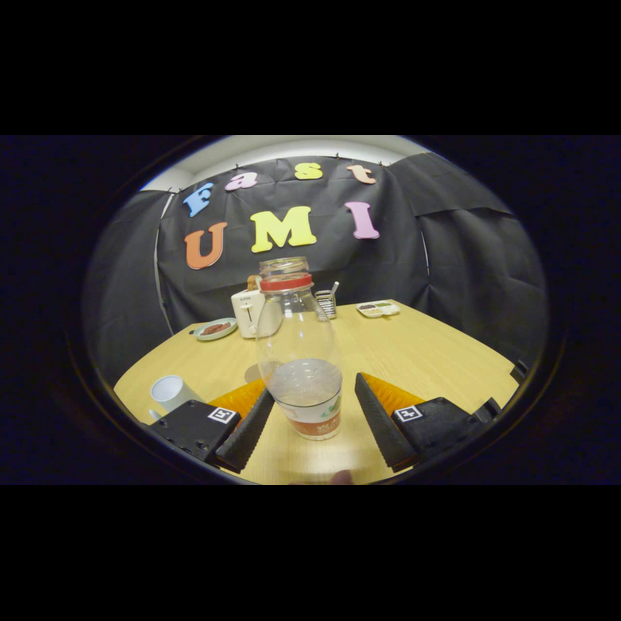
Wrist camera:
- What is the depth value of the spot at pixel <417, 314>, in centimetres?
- 50.7 centimeters
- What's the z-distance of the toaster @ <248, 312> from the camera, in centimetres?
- 44.9 centimeters
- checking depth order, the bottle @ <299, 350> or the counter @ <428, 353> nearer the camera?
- The bottle
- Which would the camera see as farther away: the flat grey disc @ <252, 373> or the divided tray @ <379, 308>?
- The divided tray
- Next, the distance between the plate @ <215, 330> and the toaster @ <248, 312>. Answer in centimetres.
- 24.3 centimeters
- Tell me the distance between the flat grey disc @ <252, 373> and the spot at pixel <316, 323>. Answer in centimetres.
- 27.1 centimeters
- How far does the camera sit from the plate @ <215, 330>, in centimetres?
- 55.6 centimeters
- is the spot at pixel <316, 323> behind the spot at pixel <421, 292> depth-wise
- No
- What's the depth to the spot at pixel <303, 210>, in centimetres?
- 70.1 centimeters
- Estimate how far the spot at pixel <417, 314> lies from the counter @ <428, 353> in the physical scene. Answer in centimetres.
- 27.4 centimeters
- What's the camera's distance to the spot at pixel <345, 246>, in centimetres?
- 74.7 centimeters
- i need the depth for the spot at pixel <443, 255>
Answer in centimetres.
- 62.6 centimeters
